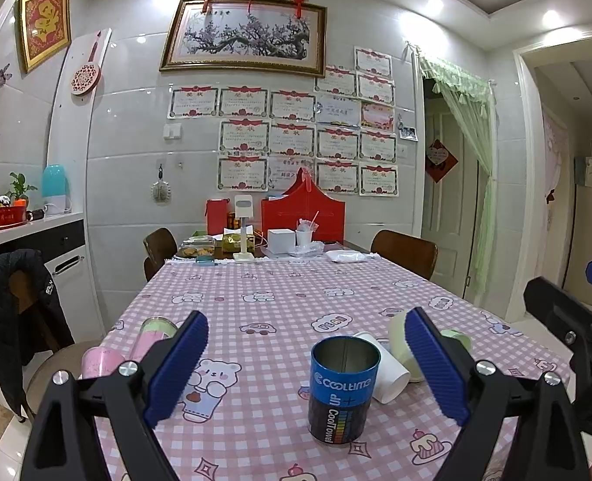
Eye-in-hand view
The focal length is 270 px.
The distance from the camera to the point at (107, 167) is 120.8 centimetres.
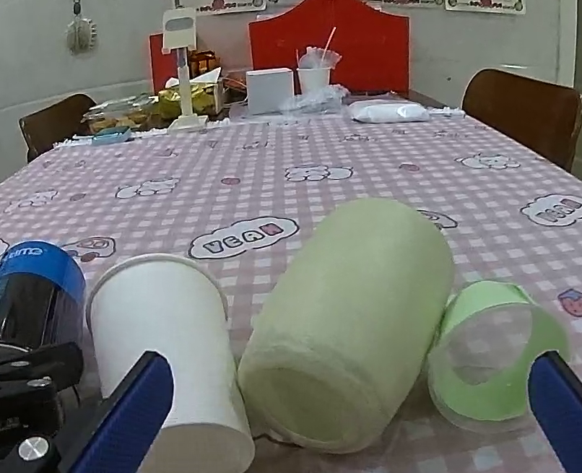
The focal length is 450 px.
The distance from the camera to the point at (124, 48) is 122.2 centimetres.
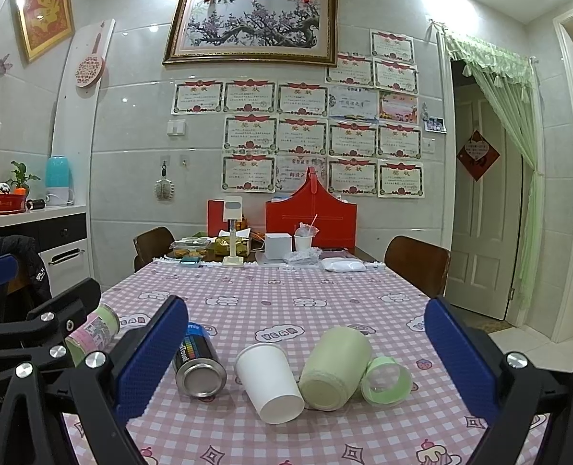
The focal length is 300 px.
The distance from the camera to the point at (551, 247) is 151.2 centimetres.
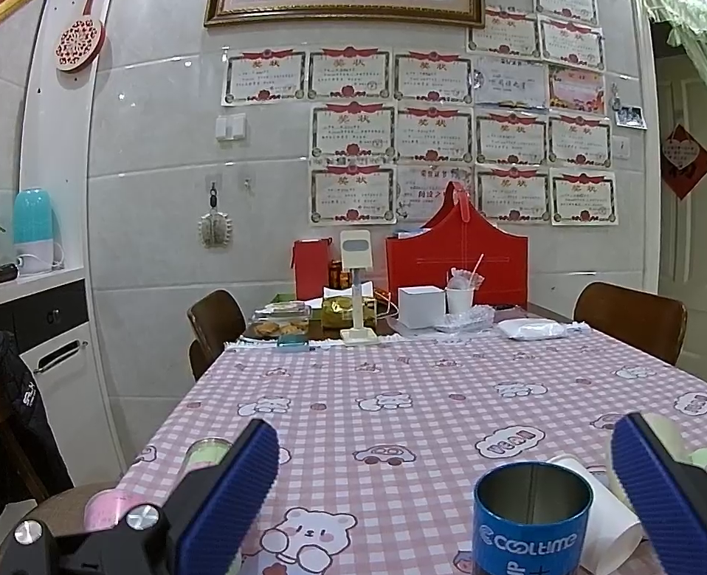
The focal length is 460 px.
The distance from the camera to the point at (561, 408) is 56.1 centimetres.
